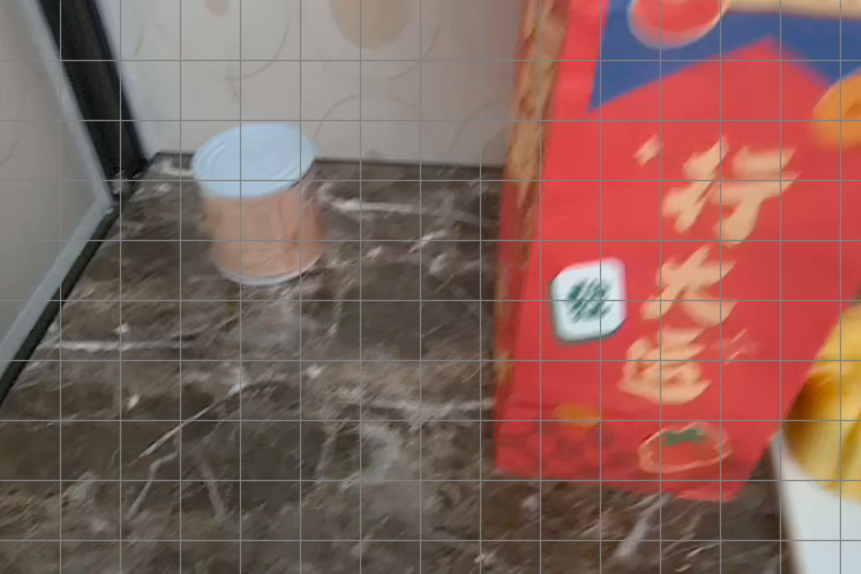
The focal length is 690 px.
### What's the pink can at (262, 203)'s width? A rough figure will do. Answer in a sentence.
The width across the pink can at (262, 203) works out to 0.07 m.

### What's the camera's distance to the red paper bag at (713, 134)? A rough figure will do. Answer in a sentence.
In camera coordinates, the red paper bag at (713, 134) has a depth of 0.21 m.

